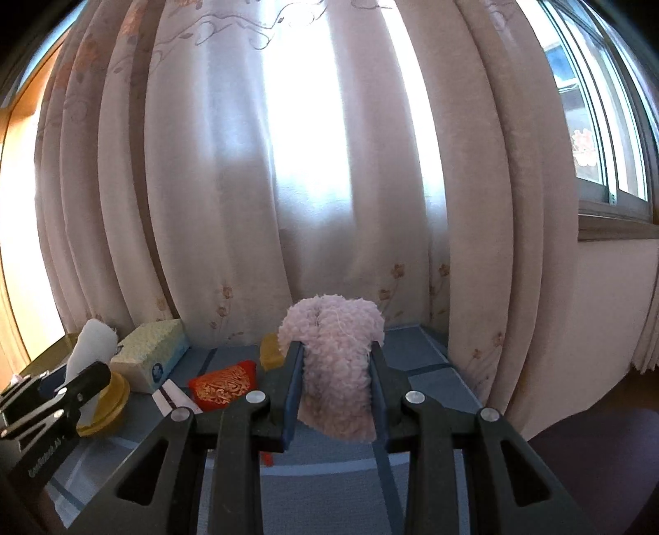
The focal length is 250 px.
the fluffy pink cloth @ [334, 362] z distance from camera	11.3 cm
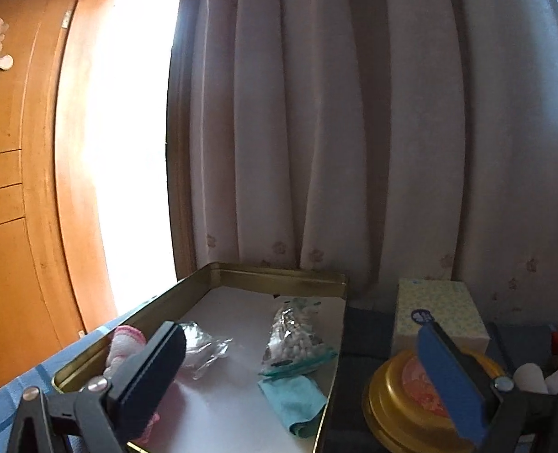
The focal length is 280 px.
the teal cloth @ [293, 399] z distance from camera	17.1 cm
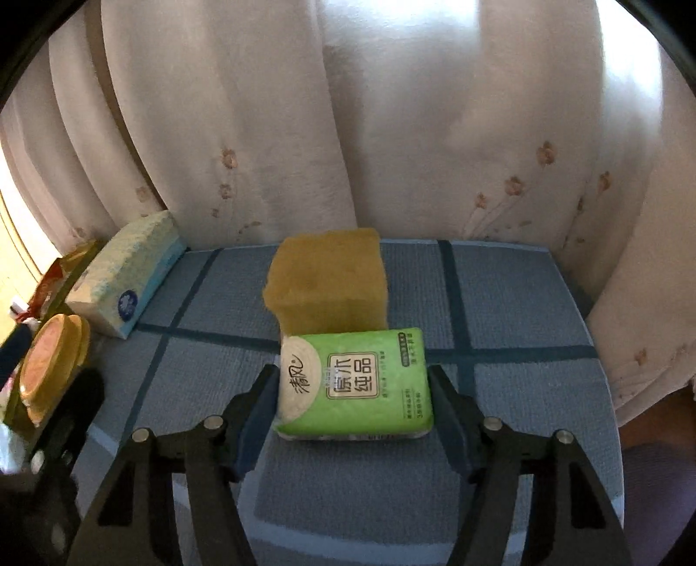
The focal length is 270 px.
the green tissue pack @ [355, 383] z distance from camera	10.6 cm
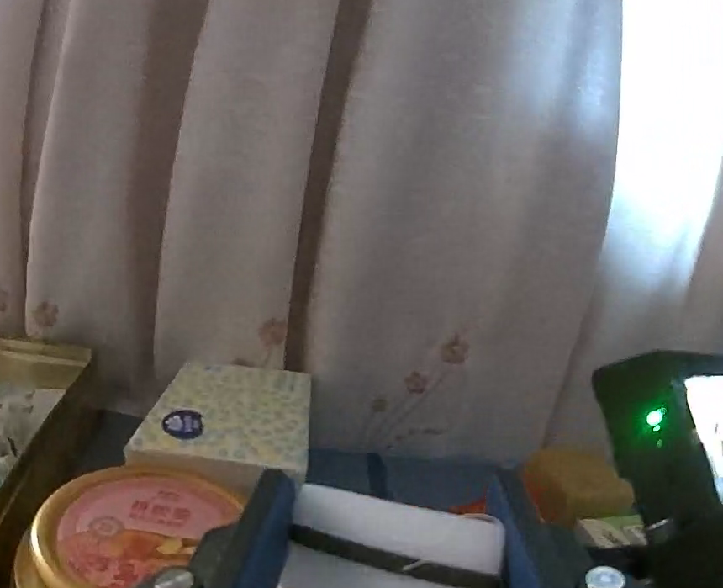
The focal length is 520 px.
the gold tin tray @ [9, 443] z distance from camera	21.1 cm
